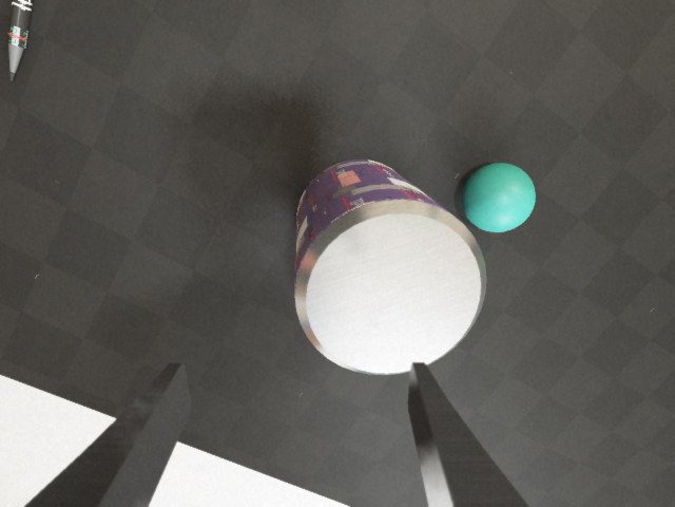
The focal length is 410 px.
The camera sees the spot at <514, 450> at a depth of 337 mm.
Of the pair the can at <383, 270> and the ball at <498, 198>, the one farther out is the ball.
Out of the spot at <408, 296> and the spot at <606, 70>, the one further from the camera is the spot at <606, 70>.
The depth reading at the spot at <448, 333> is 159 mm.
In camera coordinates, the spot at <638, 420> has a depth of 337 mm.
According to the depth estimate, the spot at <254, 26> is 212 mm from the camera.
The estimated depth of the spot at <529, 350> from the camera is 302 mm.
